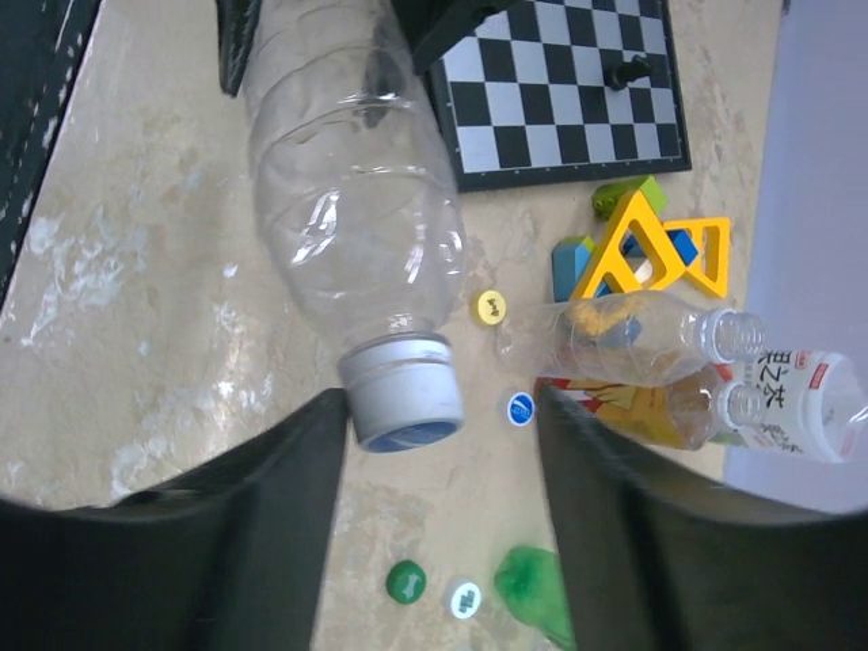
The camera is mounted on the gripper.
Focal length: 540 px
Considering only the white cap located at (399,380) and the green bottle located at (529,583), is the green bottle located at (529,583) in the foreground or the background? The background
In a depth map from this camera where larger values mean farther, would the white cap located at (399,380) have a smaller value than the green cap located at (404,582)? Yes
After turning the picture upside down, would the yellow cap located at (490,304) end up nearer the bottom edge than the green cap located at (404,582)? Yes
